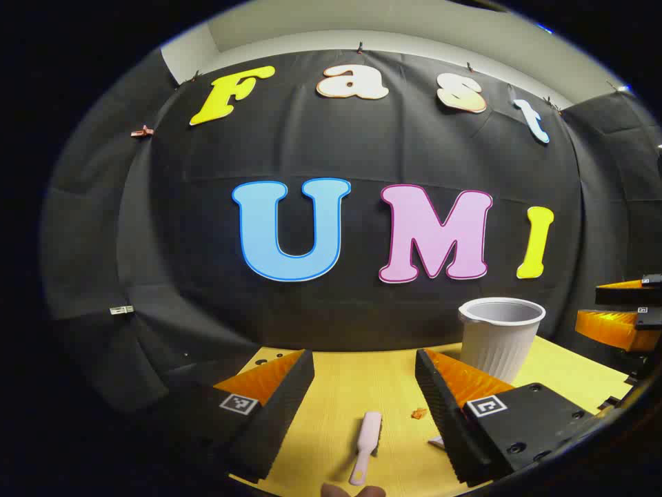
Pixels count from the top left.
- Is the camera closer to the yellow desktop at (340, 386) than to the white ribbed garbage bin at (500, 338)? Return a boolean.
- false
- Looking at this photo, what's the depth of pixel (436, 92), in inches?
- about 22.2 in
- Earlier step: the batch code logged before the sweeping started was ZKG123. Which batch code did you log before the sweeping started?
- The batch code I logged was ZKG123.
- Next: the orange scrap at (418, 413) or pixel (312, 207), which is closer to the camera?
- the orange scrap at (418, 413)
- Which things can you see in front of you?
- I can see colorful letters on a black cloth, a white bin, a small pale pink brush, an orange scrap and a wooden table.
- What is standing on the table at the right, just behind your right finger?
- A white ribbed bin
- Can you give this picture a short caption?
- Gripper over a table facing colorful letters
